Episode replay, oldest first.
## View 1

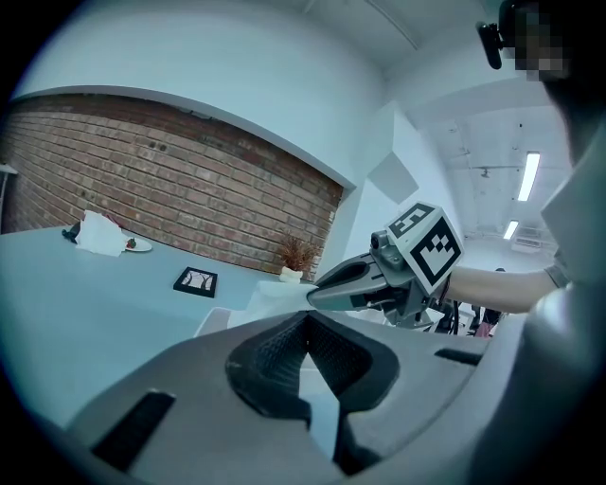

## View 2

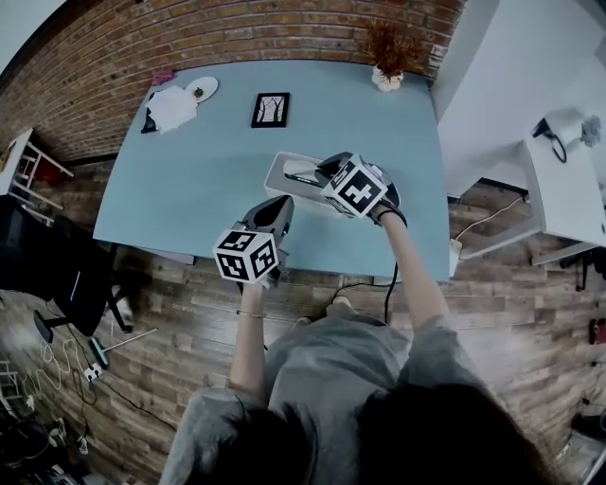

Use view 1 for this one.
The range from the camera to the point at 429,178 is 144.2 cm.
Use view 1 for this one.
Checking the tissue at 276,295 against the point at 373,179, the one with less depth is the tissue at 276,295.
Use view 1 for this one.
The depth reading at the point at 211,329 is 19.5 cm.
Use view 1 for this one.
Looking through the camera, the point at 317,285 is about 19.4 cm away.
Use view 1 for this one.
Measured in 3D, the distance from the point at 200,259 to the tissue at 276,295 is 59.4 cm.
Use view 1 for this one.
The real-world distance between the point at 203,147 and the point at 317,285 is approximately 82.7 cm.
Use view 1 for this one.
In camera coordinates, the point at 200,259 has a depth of 57.0 cm.
